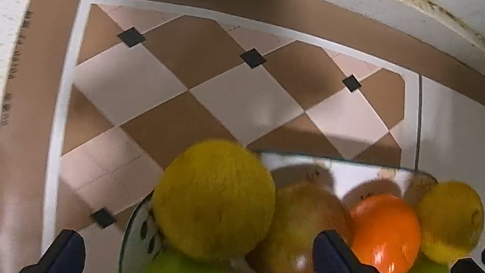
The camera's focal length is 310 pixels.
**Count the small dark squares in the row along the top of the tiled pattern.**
Three

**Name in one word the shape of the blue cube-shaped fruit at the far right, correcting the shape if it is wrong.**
Round

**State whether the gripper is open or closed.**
Open

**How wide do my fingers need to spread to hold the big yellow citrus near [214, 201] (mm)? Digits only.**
54

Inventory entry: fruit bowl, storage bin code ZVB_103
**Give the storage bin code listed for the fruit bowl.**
The storage bin code for the fruit bowl is ZVB_103.

